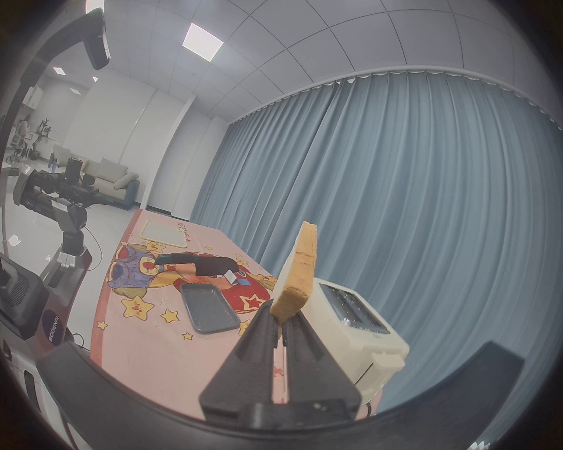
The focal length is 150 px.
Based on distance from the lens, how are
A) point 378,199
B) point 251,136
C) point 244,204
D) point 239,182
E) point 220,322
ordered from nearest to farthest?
point 220,322 < point 378,199 < point 244,204 < point 239,182 < point 251,136

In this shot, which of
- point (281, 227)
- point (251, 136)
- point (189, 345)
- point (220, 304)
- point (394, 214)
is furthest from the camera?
point (251, 136)

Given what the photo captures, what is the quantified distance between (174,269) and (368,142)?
1.403m

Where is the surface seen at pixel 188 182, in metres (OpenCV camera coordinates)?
(-2.308, -1.043, 3.343)

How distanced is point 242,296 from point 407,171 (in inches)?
44.90

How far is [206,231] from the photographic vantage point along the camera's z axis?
3.008 ft

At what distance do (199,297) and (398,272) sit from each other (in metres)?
0.923

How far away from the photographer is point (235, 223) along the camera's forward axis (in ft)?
6.417

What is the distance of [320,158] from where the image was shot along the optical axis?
1.311 metres

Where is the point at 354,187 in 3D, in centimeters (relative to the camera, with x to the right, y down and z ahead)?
(52.4, -26.6, 101.5)

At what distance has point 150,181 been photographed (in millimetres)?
2556

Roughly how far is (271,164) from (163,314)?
1.786 metres

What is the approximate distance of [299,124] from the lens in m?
1.616

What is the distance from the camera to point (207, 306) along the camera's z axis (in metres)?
0.301

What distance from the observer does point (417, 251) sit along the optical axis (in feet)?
2.156

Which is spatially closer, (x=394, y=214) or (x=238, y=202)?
(x=394, y=214)

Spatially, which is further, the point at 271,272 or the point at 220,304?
the point at 271,272

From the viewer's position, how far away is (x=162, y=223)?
0.686m

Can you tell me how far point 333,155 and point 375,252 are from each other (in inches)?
33.69

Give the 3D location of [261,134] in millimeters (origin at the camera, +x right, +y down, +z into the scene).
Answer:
(-319, -1435, 2180)

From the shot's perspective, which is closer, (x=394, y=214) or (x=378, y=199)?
(x=394, y=214)

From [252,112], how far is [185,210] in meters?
2.817

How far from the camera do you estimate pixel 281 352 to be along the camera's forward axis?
253 mm
